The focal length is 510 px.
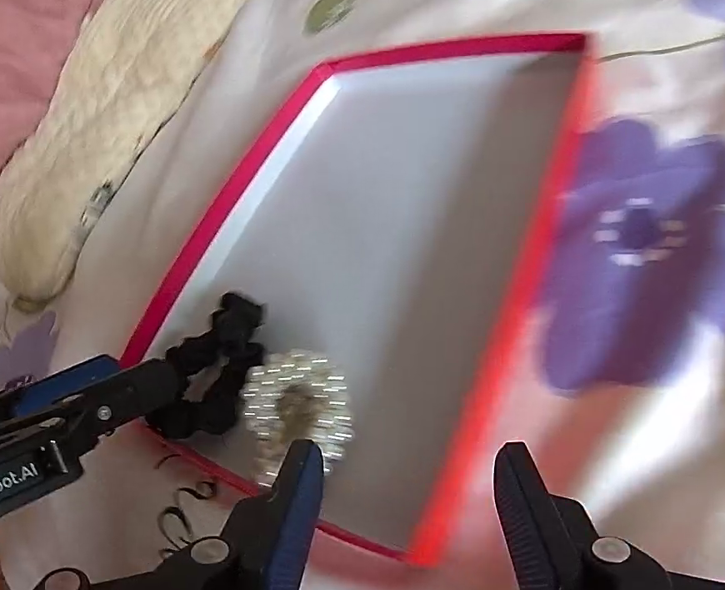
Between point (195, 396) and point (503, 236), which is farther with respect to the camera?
point (195, 396)

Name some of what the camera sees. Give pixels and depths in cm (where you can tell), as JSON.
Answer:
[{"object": "pearl bracelet", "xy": [301, 405]}, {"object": "red-rimmed white box", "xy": [547, 217], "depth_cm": 20.0}, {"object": "black scrunchie", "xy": [207, 357], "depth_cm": 26.8}]

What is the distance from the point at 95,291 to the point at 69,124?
0.283 m

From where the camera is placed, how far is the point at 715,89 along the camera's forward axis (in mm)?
233

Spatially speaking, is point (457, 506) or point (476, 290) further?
point (476, 290)

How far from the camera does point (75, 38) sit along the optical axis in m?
0.579

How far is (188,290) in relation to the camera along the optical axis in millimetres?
311

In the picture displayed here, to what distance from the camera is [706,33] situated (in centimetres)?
24.4

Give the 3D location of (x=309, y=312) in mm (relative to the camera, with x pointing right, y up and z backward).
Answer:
(-28, -9, -268)

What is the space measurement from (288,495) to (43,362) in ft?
1.333

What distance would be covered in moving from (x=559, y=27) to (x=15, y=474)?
0.371 m

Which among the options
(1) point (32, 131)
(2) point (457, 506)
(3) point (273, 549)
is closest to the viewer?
(3) point (273, 549)

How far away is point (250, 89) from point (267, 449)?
0.363 meters

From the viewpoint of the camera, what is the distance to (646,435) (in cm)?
15.4

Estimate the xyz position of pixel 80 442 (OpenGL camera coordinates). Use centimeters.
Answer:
(-9.4, -4.7, -14.6)

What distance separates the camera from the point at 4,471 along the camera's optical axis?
0.382 feet

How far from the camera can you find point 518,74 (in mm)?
296

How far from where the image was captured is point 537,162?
25.0 centimetres
